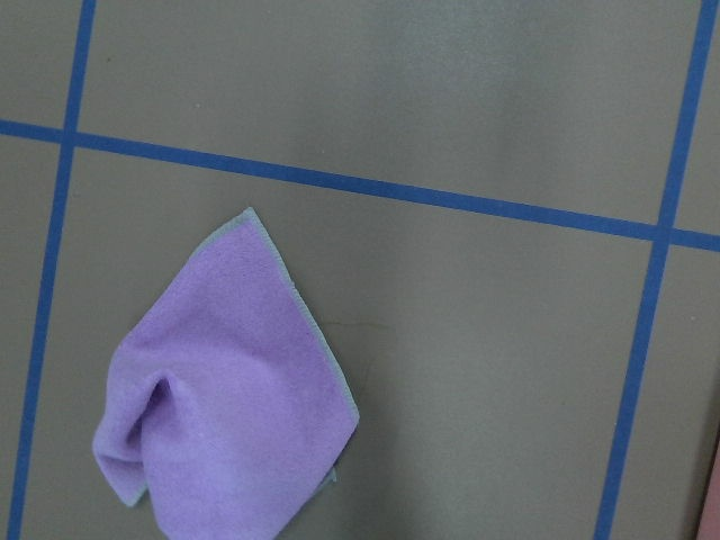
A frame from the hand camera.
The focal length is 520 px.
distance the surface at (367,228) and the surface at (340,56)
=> 11.4 cm
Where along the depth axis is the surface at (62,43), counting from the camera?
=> 35.6 cm
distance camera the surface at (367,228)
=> 34.4 cm
